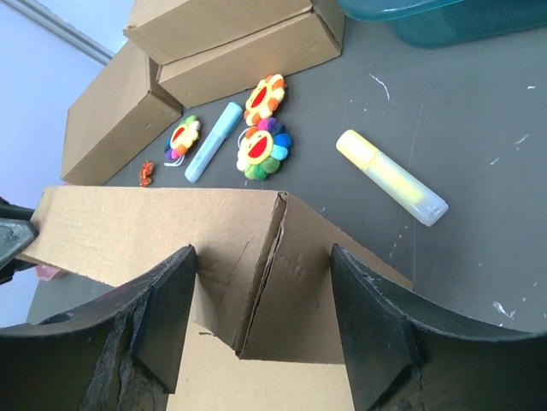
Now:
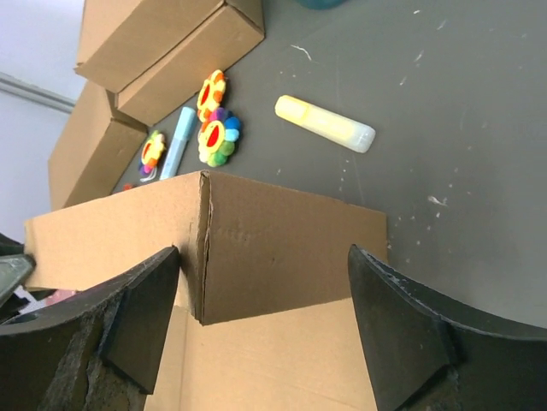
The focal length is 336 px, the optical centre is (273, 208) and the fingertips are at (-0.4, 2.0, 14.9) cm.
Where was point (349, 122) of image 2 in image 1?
[420, 187]
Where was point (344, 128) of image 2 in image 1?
[413, 192]
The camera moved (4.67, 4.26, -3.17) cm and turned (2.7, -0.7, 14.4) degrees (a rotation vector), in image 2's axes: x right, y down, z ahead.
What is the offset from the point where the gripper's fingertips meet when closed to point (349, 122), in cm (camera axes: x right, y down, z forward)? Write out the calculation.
In image 1: (420, 187)
Lens distortion: small
Corrected for the turn = (420, 187) rotated by (-2.7, 0.7, -14.4) degrees = (416, 166)
Parallax in x = 416 − 349 = 67 px
Pixels from centre = 416 − 273 = 143 px
Depth = (focal length × move right − pixels from centre × move ahead) ÷ parallax = (336 × 4.67 − 143 × (-3.17)) ÷ 67 = (1569.12 − (-453.31)) ÷ 67 = 2022.43 ÷ 67 = 30.2 cm
Right of the camera = (x − centre x) × depth ÷ focal length = (349 − 273) × 30.2 ÷ 336 = 6.8 cm
Down from the camera = (y − centre y) × depth ÷ focal length = (122 − 208) × 30.2 ÷ 336 = -7.7 cm
From the fingertips = (right, down, depth) − fingertips = (6.8, -7.7, 30.2) − (-0.4, 2.0, 14.9) = (7.2, -9.7, 15.3) cm
Would the fingertips close on that exact spot? no
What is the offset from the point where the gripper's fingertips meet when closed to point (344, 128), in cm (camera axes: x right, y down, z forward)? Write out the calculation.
In image 1: (413, 192)
Lens distortion: small
Corrected for the turn = (413, 192) rotated by (-2.7, 0.7, -14.4) degrees = (411, 173)
Parallax in x = 411 − 344 = 67 px
Pixels from centre = 411 − 273 = 138 px
Depth = (focal length × move right − pixels from centre × move ahead) ÷ parallax = (336 × 4.67 − 138 × (-3.17)) ÷ 67 = (1569.12 − (-437.46)) ÷ 67 = 2006.58 ÷ 67 = 29.9 cm
Right of the camera = (x − centre x) × depth ÷ focal length = (344 − 273) × 29.9 ÷ 336 = 6.3 cm
Down from the camera = (y − centre y) × depth ÷ focal length = (128 − 208) × 29.9 ÷ 336 = -7.1 cm
From the fingertips = (right, down, depth) − fingertips = (6.3, -7.1, 29.9) − (-0.4, 2.0, 14.9) = (6.7, -9.1, 15.0) cm
Would the fingertips close on that exact spot? no
